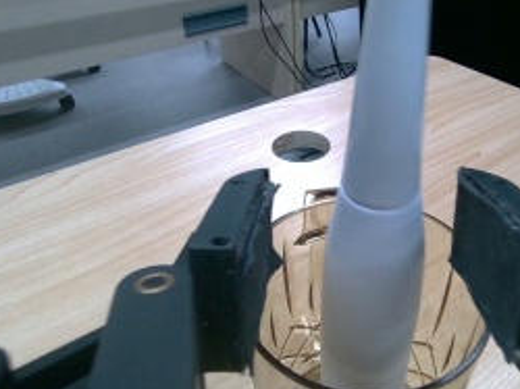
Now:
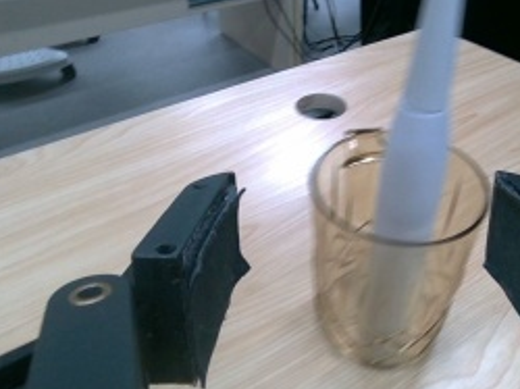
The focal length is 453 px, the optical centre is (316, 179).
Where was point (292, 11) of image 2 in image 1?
[291, 38]
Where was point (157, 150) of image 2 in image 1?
[107, 202]
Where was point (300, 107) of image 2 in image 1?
[278, 147]
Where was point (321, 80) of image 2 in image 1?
[304, 114]
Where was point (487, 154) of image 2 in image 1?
hidden
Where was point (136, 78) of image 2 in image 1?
[134, 107]
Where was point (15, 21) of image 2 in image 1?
[6, 53]
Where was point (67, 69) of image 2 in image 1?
[65, 100]
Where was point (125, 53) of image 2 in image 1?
[125, 82]
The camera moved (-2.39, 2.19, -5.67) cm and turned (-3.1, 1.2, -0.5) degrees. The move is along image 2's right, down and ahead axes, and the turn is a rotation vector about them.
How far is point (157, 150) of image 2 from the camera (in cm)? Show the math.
In image 1: (107, 202)
Lens distortion: small
With the camera's turn undone = (107, 202) rotated by (3.1, -1.2, 0.5) degrees = (96, 176)
Disparity in x = 96 - 157 = -61 px
Pixels from centre = 96 - 316 = -220 px
Depth = (focal length · move right - pixels from centre · move ahead) / disparity = (453 · (-2.39) - (-220) · (-5.67)) / (-61) = (-1082.67 - 1247.4) / (-61) = -2330.07 / (-61) = 38.2 cm
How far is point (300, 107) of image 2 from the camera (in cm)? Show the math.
In image 1: (278, 147)
Lens distortion: small
With the camera's turn undone = (278, 147) rotated by (3.1, -1.2, 0.5) degrees = (269, 122)
Disparity in x = 269 - 300 = -31 px
Pixels from centre = 269 - 316 = -47 px
Depth = (focal length · move right - pixels from centre · move ahead) / disparity = (453 · (-2.39) - (-47) · (-5.67)) / (-31) = (-1082.67 - 266.49) / (-31) = -1349.16 / (-31) = 43.5 cm
